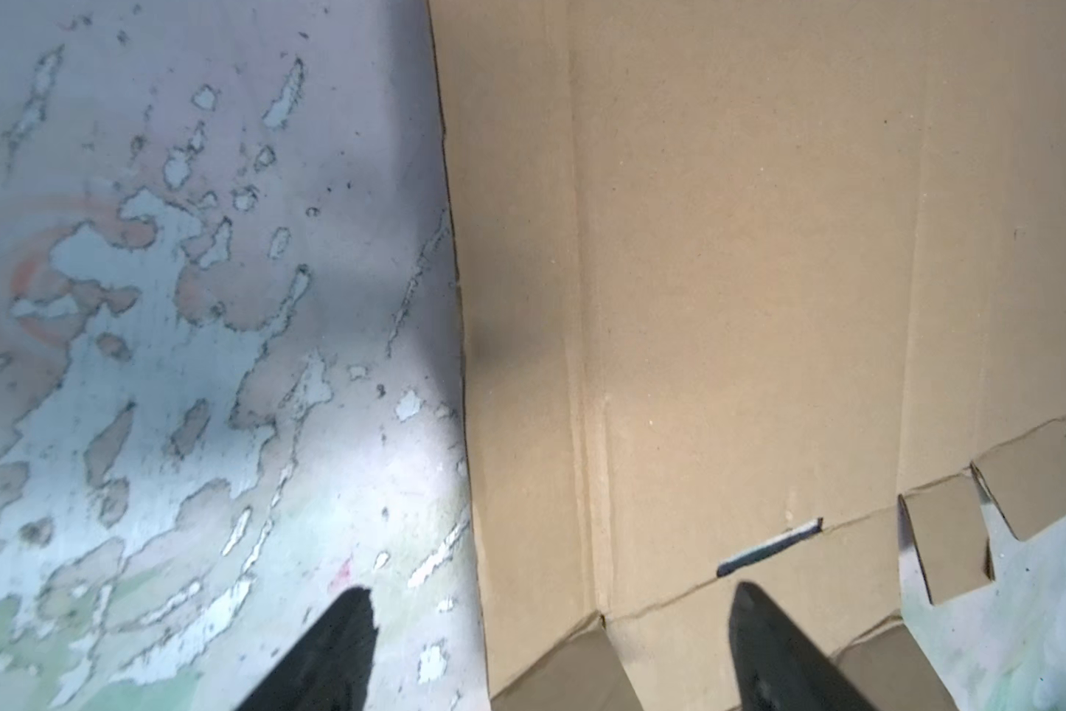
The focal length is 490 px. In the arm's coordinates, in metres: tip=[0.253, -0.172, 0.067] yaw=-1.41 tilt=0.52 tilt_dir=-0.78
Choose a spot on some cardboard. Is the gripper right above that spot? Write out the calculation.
Cardboard: at (823, 74)
Spot straight below the gripper: (458, 474)
Offset right in the image ~ 0.136 m
Offset up in the image ~ 0.117 m
Image right, in the arm's axes = (cos(yaw), sin(yaw)) = (cos(-1.41), sin(-1.41)) = (0.160, -0.987)
Image up, in the arm's axes = (-sin(yaw), cos(yaw)) = (0.987, 0.160)
Move = offset right * image right + offset up * image up = 0.136 * (0.160, -0.987) + 0.117 * (0.987, 0.160) = (0.137, -0.116) m
New position = tip + move = (0.253, -0.172) + (0.137, -0.116) = (0.390, -0.288) m
Distance to move = sqrt(0.137**2 + (-0.116)**2) = 0.180 m
Lined up (within 0.02 m)? 0.180 >= 0.02, so no
